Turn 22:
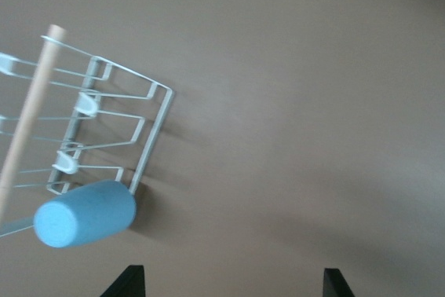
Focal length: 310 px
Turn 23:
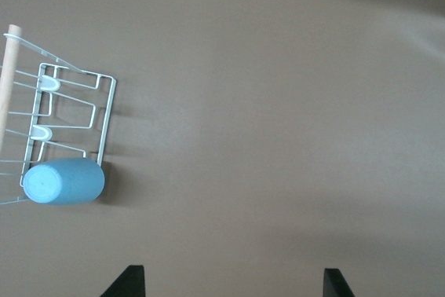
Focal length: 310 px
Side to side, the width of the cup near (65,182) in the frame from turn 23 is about 2.6 inches.
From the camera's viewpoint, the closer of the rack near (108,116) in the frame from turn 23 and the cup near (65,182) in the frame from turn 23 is the cup.
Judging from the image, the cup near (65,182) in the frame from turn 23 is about 4.6 inches long.
